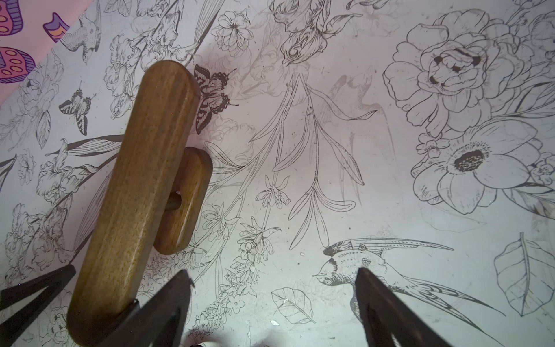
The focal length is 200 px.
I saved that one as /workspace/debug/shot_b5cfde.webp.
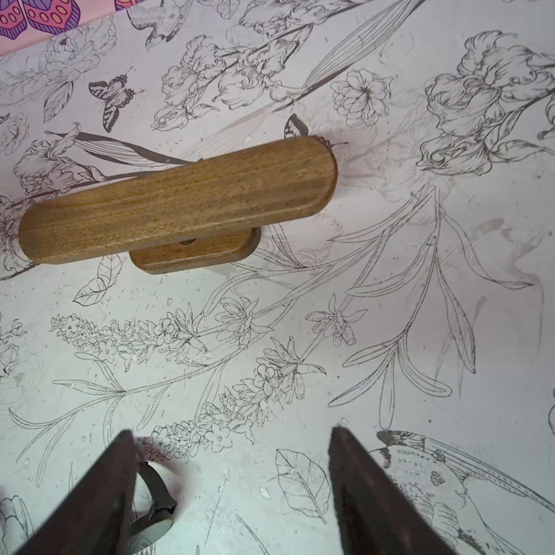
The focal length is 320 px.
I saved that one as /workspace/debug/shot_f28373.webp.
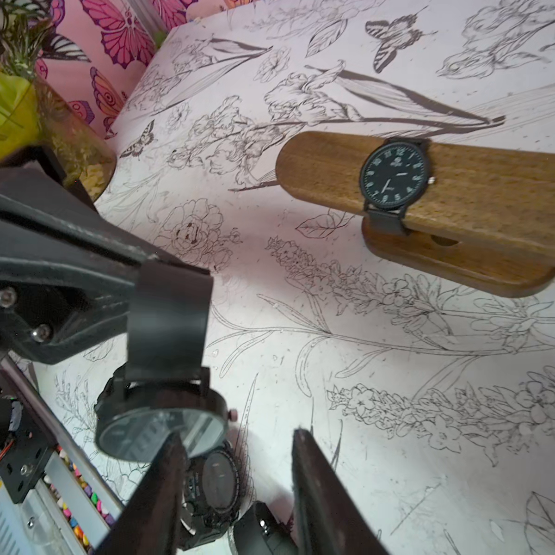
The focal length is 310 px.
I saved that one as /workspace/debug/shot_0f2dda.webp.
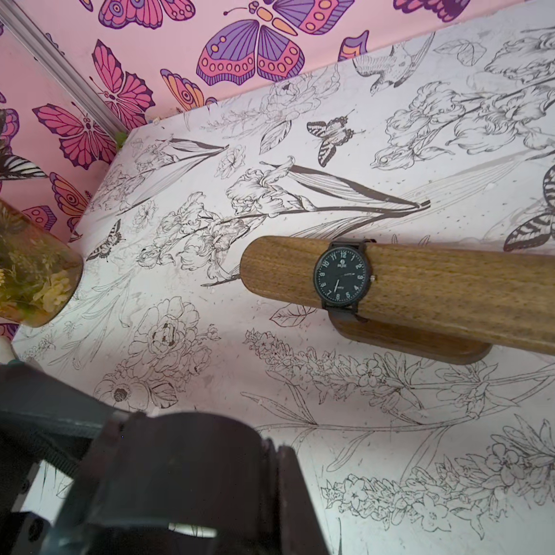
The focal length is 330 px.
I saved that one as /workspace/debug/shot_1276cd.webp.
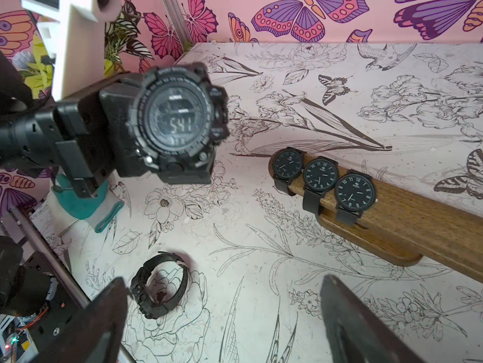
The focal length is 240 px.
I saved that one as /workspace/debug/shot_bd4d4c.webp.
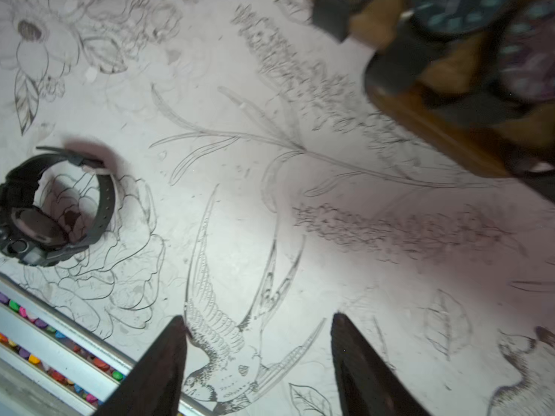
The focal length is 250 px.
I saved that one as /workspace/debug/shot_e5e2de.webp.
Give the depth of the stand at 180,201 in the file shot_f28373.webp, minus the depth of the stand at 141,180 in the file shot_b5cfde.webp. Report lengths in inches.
2.4

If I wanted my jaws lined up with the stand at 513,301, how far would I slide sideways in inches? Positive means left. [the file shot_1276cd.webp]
-5.3

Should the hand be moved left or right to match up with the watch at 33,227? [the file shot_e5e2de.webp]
left

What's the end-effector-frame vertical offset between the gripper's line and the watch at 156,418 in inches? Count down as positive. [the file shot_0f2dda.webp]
-0.7

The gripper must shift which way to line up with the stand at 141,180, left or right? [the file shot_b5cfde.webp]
left

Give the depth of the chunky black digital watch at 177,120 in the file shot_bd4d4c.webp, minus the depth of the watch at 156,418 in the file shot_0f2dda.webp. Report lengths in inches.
1.3

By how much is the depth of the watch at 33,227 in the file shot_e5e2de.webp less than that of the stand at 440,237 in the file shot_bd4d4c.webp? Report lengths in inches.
1.4

